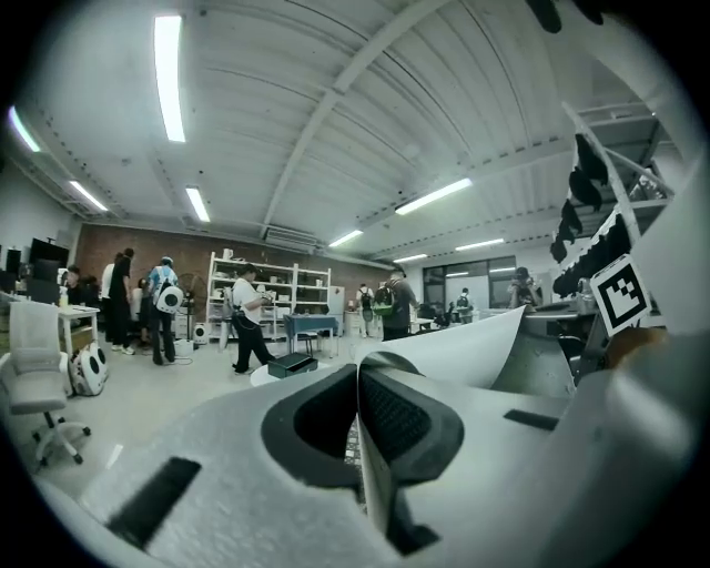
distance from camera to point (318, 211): 10.8 ft
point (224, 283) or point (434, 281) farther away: point (434, 281)
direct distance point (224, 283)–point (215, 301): 1.7 ft
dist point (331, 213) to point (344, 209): 1.2 ft
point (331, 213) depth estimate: 11.1 ft
